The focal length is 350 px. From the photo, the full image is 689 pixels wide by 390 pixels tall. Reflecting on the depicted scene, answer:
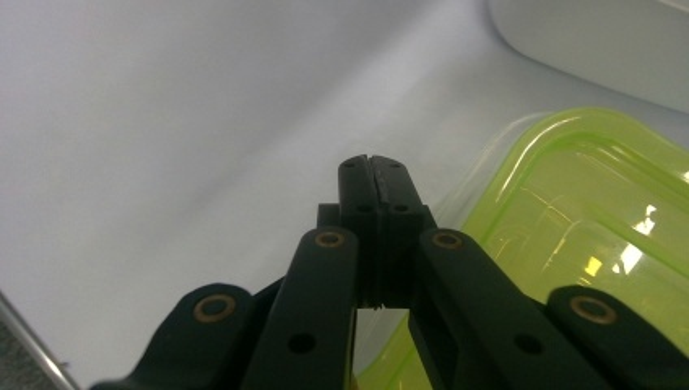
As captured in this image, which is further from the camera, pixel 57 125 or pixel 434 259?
pixel 57 125

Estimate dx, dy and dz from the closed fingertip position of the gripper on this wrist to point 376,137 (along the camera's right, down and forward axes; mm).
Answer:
(7, -18, 28)

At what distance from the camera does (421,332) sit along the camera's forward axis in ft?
0.246

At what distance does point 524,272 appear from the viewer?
0.409ft

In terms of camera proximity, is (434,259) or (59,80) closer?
(434,259)

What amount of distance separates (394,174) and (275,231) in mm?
56

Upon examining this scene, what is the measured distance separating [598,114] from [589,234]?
0.152ft

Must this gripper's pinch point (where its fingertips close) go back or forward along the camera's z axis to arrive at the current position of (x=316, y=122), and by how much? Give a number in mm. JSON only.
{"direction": "forward", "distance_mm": 28}

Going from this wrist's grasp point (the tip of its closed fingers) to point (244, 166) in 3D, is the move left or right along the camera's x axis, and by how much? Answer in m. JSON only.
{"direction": "left", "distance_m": 0.043}

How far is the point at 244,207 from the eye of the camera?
0.441 feet

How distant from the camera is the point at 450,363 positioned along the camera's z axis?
2.59 inches

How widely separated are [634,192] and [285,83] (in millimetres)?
134

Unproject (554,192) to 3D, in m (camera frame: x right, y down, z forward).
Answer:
(0.074, -0.001, 0.123)

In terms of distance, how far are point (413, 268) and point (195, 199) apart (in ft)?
0.298

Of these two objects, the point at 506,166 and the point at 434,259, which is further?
the point at 506,166

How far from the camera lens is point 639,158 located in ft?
0.413

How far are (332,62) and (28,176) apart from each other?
0.410 ft

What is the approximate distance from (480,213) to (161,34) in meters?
0.138

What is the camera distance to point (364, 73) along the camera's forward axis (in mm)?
136

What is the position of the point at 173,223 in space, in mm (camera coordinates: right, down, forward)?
(-66, 11, 134)

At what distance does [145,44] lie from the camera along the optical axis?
136 mm

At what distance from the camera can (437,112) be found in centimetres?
13.6

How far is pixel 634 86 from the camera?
0.135 metres

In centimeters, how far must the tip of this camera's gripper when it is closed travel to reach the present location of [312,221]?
3.5

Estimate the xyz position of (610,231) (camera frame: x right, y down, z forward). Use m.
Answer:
(0.095, 0.013, 0.125)
